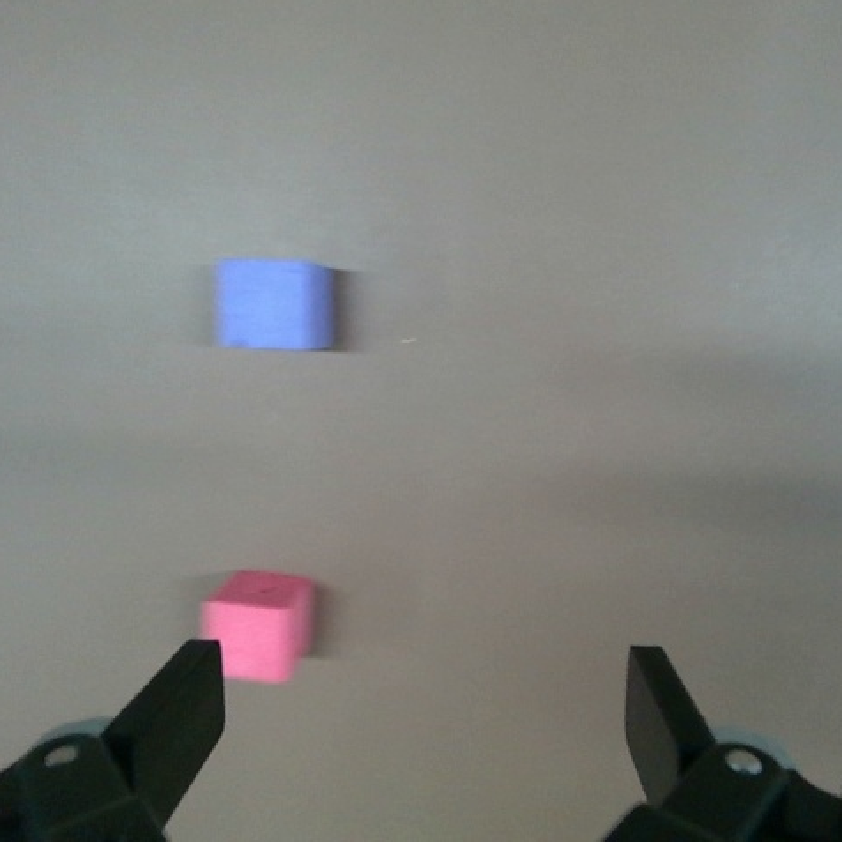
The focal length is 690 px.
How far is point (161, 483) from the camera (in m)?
0.54
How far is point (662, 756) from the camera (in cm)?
12.4
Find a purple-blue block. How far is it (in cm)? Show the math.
Position in the image: (273, 303)
Edges: (218, 304), (331, 304)
Size in the image = 331 - 218 = 113 px
True size ≈ 7.8 cm
Distance from the camera = focal length × true size / size in the image = 690 × 7.8 / 113 = 47.6 cm
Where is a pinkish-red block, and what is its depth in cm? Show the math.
Position in the image: (257, 616)
Edges: (252, 679), (259, 571)
Size in the image = √((259 - 252)² + (679 - 571)²) = 108 px
True size ≈ 8.0 cm
Distance from the camera = focal length × true size / size in the image = 690 × 8.0 / 108 = 51.1 cm
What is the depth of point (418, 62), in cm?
47.7
